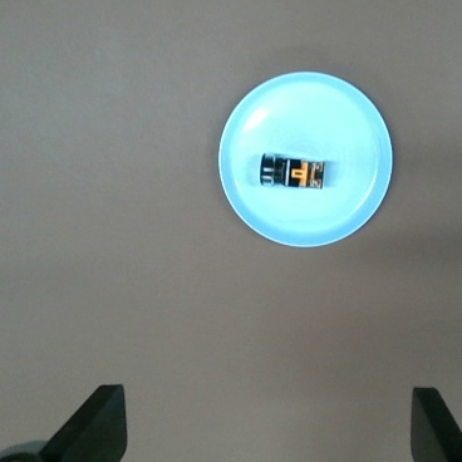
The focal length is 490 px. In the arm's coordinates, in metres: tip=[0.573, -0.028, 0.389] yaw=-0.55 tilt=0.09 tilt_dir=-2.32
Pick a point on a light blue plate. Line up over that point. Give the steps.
Light blue plate: pixel (301, 114)
Where the gripper would land: (296, 226)
Offset right in the picture ≈ 0.009 m
Offset up in the picture ≈ 0.122 m
Picture right, in the arm's axes = (cos(yaw), sin(yaw)) = (cos(-0.55), sin(-0.55)) = (0.853, -0.523)
Picture up, in the arm's axes = (-sin(yaw), cos(yaw)) = (0.523, 0.853)
Move = offset right * picture right + offset up * picture up = 0.009 * (0.853, -0.523) + 0.122 * (0.523, 0.853) = (0.071, 0.099) m
New position = tip + move = (0.573, -0.028) + (0.071, 0.099) = (0.644, 0.071) m
Distance to move = sqrt(0.071^2 + 0.099^2) = 0.122 m
Lined up already (within 0.02 m)? 0.122 >= 0.02, so no
